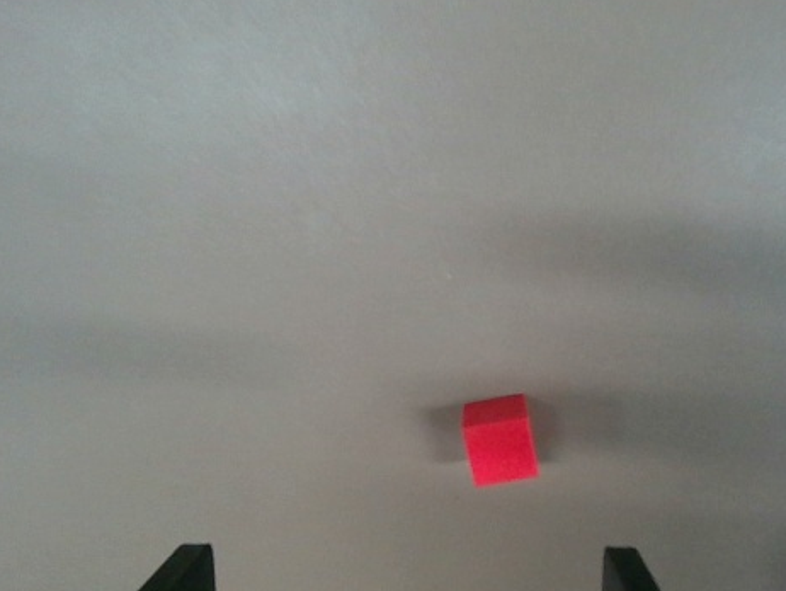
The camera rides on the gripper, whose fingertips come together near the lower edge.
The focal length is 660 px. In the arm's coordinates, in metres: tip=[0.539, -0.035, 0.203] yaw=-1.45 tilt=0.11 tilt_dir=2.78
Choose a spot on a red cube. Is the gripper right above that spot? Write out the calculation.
Red cube: at (497, 424)
Spot straight below the gripper: (451, 384)
Error right in the picture ≈ 0.024 m
Error up in the picture ≈ -0.015 m
Picture right, in the arm's axes = (cos(yaw), sin(yaw)) = (cos(-1.45), sin(-1.45)) = (0.121, -0.993)
Picture up, in the arm's axes = (-sin(yaw), cos(yaw)) = (0.993, 0.121)
Move = error right * picture right + error up * picture up = 0.024 * (0.121, -0.993) + (-0.015) * (0.993, 0.121) = (-0.012, -0.026) m
Target = tip + move = (0.539, -0.035) + (-0.012, -0.026) = (0.527, -0.061) m
Length of the move = sqrt((-0.012)^2 + (-0.026)^2) = 0.029 m
Lined up (within 0.02 m)? 0.029 >= 0.02, so no
